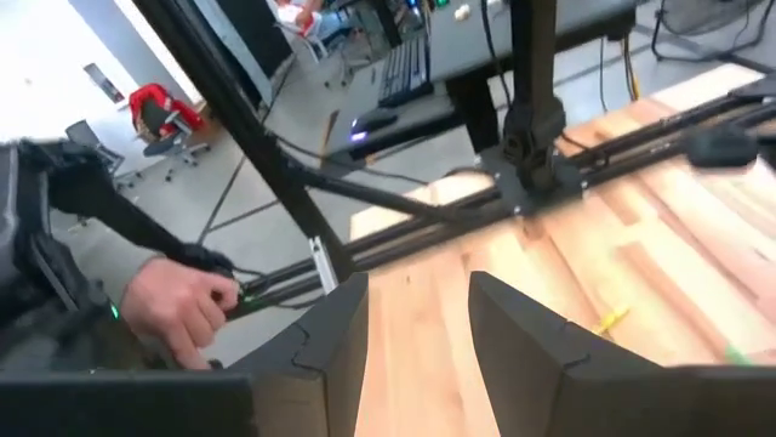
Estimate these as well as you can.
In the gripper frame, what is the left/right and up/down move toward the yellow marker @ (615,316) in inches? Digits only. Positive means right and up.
10.1, -8.1
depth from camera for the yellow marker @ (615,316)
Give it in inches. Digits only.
17.8
